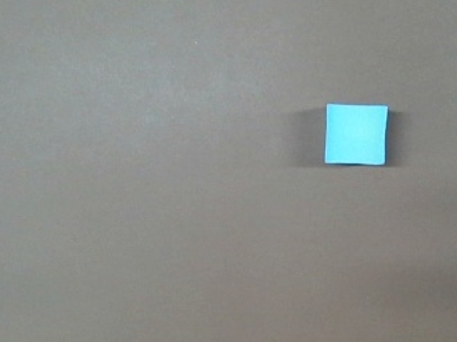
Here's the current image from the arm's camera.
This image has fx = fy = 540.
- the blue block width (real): 60 mm
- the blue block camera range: 541 mm
